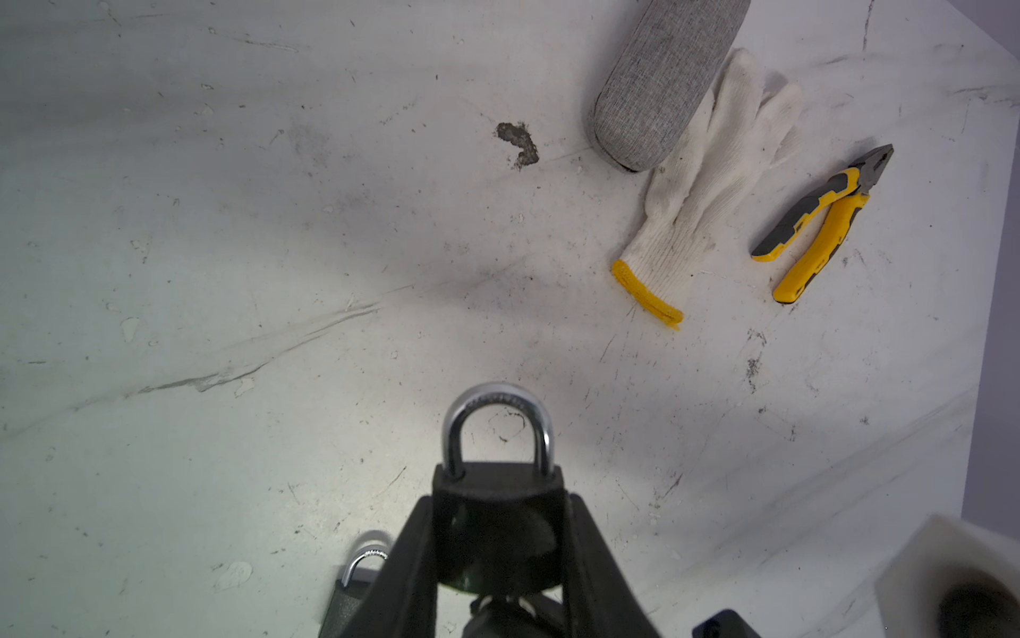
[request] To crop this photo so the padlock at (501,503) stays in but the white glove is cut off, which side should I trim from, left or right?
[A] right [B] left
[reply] A
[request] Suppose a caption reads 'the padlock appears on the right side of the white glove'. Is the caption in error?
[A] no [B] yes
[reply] B
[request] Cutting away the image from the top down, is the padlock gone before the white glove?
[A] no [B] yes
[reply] A
